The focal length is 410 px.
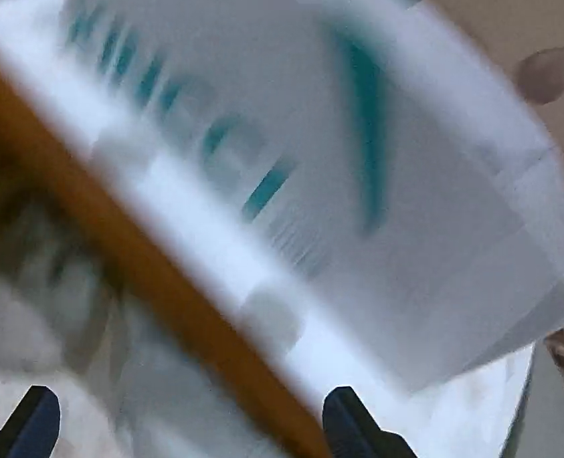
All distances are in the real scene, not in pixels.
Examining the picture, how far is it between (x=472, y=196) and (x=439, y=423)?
0.458 ft

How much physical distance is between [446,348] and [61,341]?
31.6 centimetres

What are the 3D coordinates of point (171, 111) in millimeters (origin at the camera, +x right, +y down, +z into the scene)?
(-53, -60, 197)

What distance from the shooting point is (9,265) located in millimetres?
330

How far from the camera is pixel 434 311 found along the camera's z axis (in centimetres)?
17.1

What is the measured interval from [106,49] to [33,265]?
24.5 centimetres

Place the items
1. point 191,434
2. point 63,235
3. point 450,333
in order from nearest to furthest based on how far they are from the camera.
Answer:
point 450,333, point 191,434, point 63,235

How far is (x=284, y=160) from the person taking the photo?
17.6 centimetres

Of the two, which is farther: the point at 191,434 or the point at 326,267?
the point at 191,434

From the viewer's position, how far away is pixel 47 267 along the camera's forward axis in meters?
0.35

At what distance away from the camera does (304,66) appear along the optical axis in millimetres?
149

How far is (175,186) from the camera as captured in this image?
0.637ft

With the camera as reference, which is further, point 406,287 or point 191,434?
point 191,434

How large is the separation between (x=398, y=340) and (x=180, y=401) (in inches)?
6.37

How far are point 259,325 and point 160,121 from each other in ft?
0.38

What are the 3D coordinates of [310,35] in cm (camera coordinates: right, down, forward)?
(1.4, -7.1, 14.1)

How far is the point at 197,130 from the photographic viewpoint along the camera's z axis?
0.19 m

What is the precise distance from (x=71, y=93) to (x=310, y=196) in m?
0.14

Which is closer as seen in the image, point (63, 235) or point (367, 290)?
point (367, 290)

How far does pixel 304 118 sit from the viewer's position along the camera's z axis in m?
0.16

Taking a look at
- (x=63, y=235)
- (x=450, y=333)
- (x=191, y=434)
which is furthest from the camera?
(x=63, y=235)

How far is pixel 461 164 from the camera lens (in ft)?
0.44

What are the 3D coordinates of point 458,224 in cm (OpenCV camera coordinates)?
(6.7, -0.3, 14.6)
